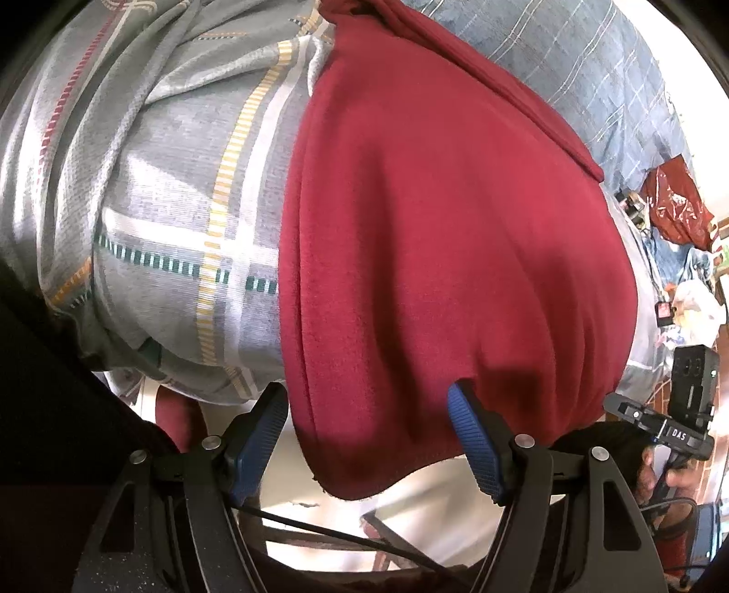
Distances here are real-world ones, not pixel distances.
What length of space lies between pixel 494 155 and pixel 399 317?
0.12 m

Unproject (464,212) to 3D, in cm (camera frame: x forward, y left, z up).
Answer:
(12.7, -4.7, 4.8)

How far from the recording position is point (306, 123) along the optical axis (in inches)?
4.17

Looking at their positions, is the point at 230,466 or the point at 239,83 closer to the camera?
the point at 230,466

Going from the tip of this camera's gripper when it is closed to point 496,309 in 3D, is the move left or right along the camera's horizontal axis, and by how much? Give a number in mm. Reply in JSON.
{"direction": "right", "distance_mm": 65}

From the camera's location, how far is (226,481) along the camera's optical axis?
0.198 feet

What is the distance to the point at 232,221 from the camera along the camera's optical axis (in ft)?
0.35

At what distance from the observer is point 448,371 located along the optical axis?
0.13 m

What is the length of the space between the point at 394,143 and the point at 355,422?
127 millimetres

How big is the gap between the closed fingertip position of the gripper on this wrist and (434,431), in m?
0.04

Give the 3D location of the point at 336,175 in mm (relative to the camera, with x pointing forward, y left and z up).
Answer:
(106, 13, 55)

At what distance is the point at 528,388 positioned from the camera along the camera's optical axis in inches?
5.71

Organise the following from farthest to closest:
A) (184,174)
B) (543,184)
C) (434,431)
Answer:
(543,184), (434,431), (184,174)

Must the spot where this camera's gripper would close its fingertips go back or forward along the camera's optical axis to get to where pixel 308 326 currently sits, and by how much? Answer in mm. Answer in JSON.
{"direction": "back", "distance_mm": 26}

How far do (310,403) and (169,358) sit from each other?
0.337ft

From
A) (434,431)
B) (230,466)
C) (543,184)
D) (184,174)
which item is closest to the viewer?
(230,466)

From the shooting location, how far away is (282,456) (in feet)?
1.96

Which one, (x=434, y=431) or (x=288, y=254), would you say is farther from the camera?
(x=434, y=431)

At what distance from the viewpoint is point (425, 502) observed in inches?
27.53

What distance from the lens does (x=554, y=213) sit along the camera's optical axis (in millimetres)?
152

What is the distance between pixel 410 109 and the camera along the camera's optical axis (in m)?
0.12

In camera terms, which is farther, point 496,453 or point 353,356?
point 353,356

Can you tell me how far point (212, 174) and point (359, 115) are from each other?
2.92 inches

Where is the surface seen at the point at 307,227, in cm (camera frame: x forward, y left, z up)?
(10.2, 2.3, 3.1)

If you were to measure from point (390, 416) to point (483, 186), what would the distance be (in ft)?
0.42

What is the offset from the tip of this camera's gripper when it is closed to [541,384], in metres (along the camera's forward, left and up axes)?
(0.014, -0.105, -0.010)

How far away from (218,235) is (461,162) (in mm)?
127
